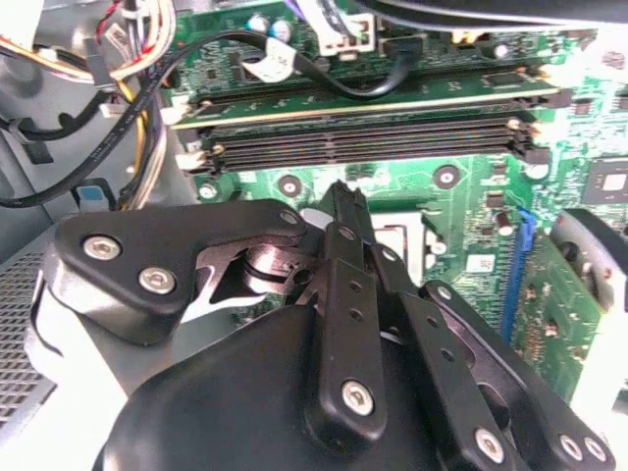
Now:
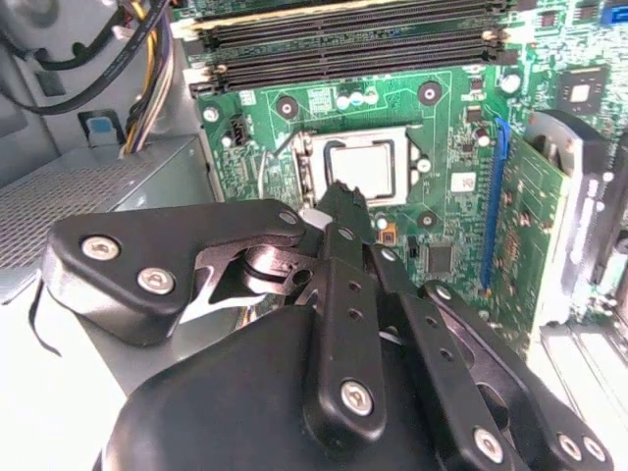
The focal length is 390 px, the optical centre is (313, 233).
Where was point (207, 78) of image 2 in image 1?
[202, 162]
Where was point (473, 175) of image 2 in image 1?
[492, 257]
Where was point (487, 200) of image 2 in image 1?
[506, 281]
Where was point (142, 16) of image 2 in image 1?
[131, 98]
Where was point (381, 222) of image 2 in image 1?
hidden
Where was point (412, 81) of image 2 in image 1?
[428, 165]
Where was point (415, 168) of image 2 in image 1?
[430, 251]
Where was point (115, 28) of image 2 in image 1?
[102, 106]
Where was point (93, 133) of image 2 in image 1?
[84, 200]
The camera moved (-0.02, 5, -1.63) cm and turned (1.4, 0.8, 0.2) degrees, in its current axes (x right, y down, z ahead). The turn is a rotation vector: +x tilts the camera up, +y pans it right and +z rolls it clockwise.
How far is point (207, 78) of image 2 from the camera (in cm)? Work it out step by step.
In image 1: (202, 162)
Lens distortion: small
With the camera's turn undone = (202, 162) rotated by (-1.4, -0.8, -0.2) degrees = (196, 172)
Shift in y = 172 - 78 = 94 px
Pixels from centre = 172 - 233 = -61 px
Depth = (focal length * move down - pixels from centre * move ahead) / shift = (390 * 5 - (-61) * (-1.63)) / 94 = (1950 - 99.43) / 94 = 1850.57 / 94 = 19.7 cm
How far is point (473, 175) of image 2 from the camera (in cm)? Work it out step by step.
In image 1: (492, 257)
Lens distortion: small
With the camera's turn undone = (492, 257) rotated by (-1.4, -0.8, -0.2) degrees = (486, 266)
Shift in y = 266 - 175 = 91 px
Pixels from centre = 266 - 233 = 33 px
Depth = (focal length * move down - pixels from centre * move ahead) / shift = (390 * 5 - 33 * (-1.63)) / 91 = (1950 - (-53.79)) / 91 = 2003.79 / 91 = 22.0 cm
